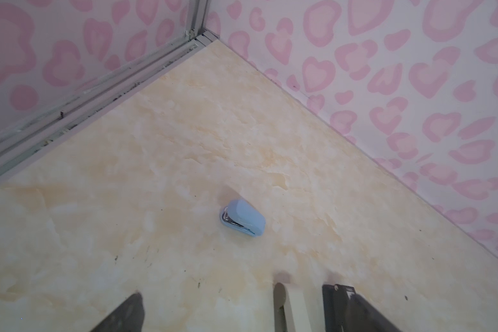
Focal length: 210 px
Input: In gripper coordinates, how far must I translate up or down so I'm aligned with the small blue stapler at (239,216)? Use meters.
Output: Move 0.07 m down.
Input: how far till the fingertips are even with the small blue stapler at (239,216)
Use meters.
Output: About 0.17 m along the axis.
